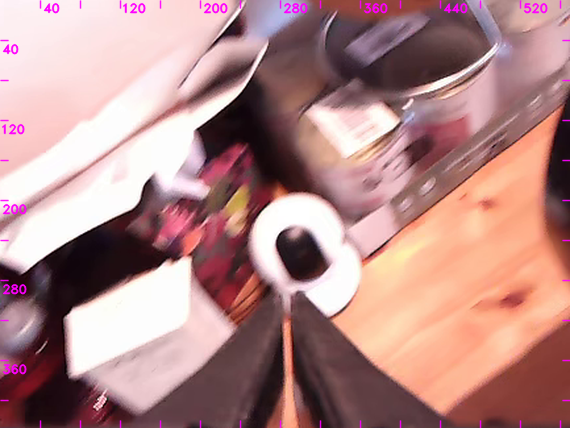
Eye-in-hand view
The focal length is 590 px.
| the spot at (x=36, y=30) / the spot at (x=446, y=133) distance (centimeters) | 40.6 |
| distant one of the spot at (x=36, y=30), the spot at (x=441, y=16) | spot at (x=441, y=16) |
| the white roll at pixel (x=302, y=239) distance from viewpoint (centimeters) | 53.0 |
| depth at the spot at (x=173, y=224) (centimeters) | 47.9 |
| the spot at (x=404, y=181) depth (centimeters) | 60.2 |
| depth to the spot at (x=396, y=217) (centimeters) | 62.9 |
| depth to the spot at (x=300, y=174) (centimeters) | 61.3 |
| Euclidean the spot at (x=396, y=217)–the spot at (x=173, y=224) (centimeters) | 25.5 |
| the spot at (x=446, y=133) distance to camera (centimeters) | 59.4 |
